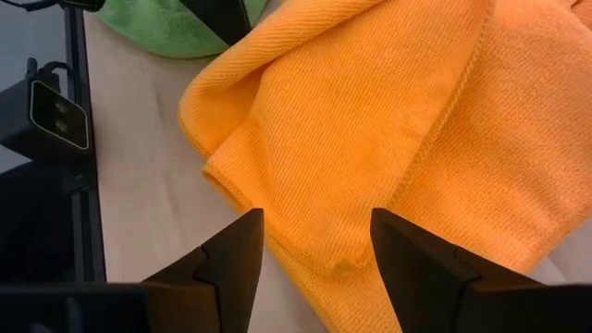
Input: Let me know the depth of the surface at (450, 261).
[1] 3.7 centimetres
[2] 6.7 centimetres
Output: 2
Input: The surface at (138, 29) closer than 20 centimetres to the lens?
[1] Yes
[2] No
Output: 2
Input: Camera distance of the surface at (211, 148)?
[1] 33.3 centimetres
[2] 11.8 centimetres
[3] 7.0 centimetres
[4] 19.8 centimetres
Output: 4
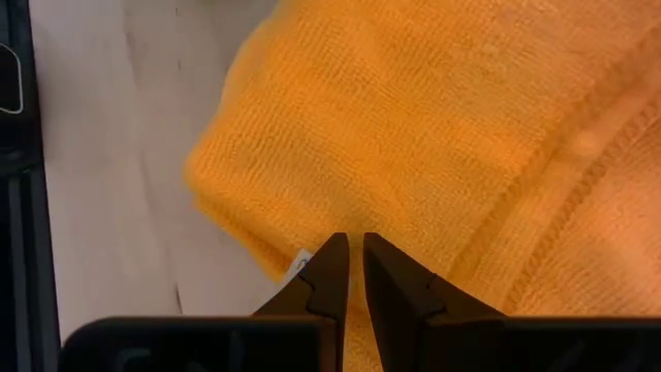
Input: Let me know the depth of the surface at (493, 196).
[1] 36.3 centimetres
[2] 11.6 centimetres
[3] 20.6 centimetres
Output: 2
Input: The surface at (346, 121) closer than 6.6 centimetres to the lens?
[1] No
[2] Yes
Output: 1
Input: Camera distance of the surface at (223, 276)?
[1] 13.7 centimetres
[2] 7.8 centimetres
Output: 1
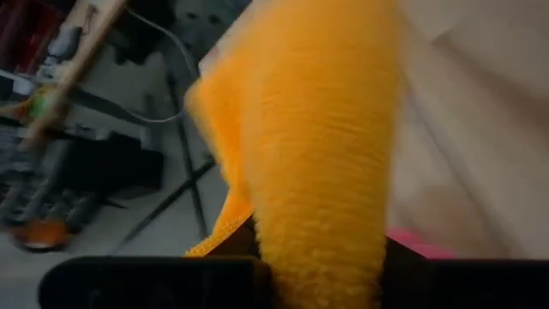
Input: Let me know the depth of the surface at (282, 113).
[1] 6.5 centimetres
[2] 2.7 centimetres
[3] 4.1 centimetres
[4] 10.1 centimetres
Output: 1
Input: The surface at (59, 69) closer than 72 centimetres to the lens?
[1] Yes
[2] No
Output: 2
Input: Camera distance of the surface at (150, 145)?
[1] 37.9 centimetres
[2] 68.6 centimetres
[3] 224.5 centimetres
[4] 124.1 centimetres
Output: 3
